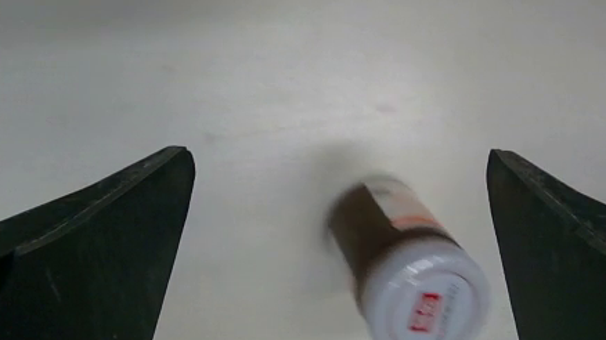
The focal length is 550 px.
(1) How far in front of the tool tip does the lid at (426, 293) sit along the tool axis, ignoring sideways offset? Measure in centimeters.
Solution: 0.8 centimeters
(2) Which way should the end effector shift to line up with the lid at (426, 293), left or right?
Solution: right
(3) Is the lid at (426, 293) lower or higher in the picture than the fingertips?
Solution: lower
